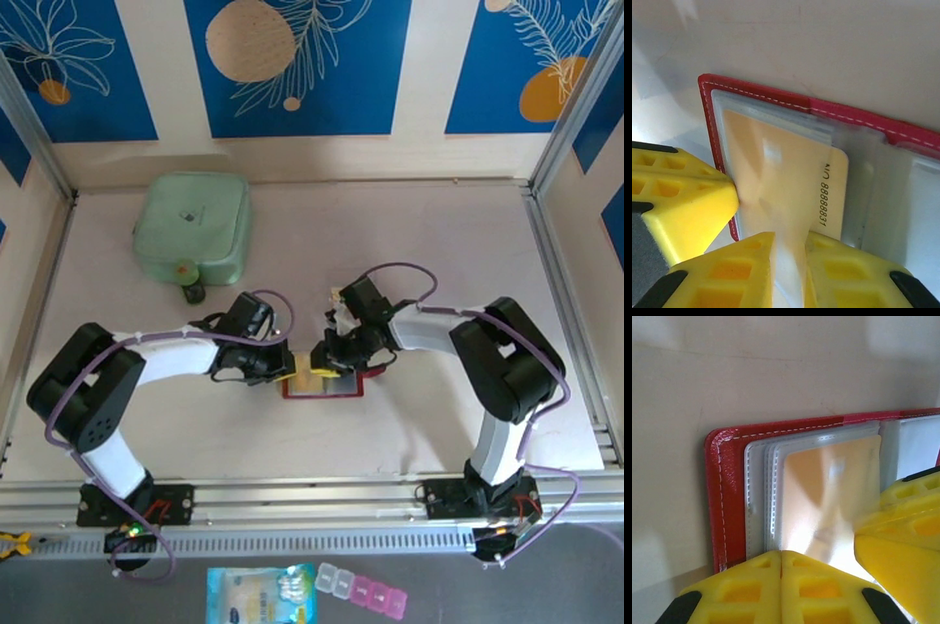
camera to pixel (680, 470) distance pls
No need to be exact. Roughly 0.07 meters.
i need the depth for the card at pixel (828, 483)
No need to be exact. 0.10 meters from the camera.
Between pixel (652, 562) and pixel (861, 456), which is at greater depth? The more distant is pixel (861, 456).
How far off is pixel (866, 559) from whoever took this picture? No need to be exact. Its depth is about 0.10 meters.
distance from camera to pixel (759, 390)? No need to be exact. Its depth is about 0.08 meters.
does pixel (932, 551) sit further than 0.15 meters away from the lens Nope.
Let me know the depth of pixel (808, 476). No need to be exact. I'd say 0.09 meters.
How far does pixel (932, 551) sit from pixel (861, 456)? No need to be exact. About 0.05 meters, straight-line.
